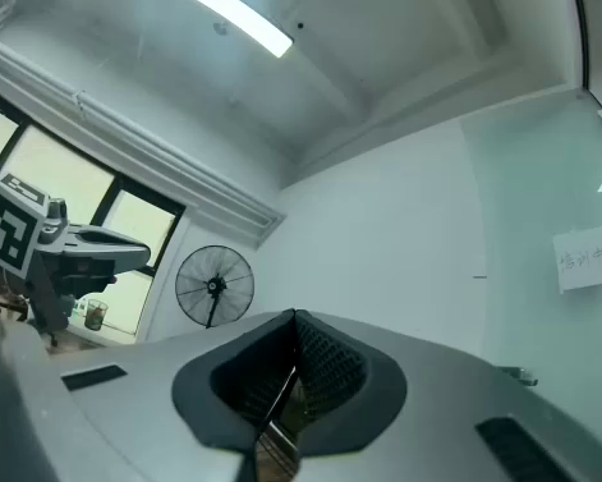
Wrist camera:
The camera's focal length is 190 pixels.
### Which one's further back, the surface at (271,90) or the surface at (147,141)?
the surface at (271,90)

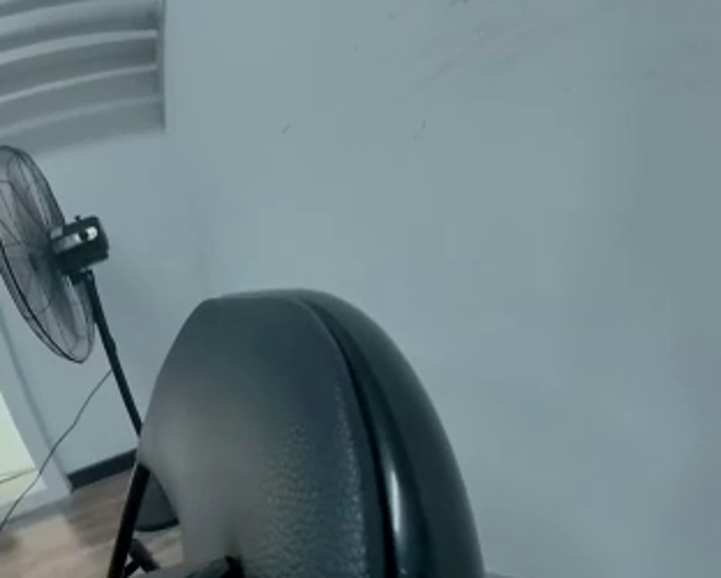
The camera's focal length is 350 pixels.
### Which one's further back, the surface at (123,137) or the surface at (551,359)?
the surface at (123,137)

